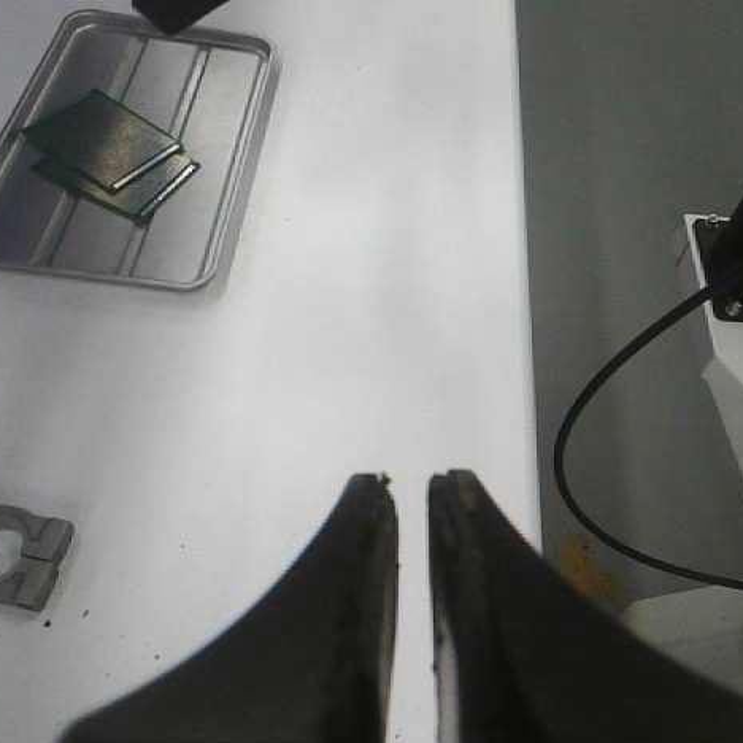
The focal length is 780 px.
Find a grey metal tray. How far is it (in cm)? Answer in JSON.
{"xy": [202, 83], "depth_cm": 53.9}
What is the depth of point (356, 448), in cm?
39.3
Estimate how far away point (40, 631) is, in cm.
32.8
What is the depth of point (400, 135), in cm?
53.3
